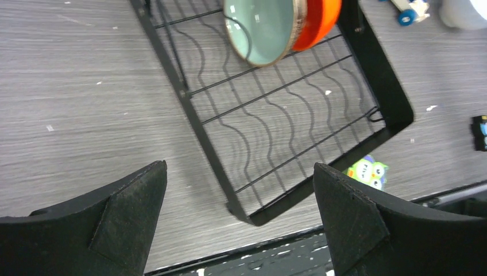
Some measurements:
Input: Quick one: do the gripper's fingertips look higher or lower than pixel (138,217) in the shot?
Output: The gripper's fingertips are higher in the shot.
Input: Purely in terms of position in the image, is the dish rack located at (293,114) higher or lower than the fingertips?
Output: The dish rack located at (293,114) is higher in the image.
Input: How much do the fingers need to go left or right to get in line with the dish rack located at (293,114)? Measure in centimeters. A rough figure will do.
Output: Roughly 7 cm to the right for the dish rack located at (293,114).
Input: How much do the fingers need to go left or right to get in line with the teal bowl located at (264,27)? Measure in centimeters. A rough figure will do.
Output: Roughly 3 cm to the right for the teal bowl located at (264,27).
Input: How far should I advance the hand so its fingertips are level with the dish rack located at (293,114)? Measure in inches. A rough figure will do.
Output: The dish rack located at (293,114): 7 in.
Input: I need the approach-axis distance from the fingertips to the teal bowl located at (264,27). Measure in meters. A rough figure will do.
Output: About 0.23 m along the axis.
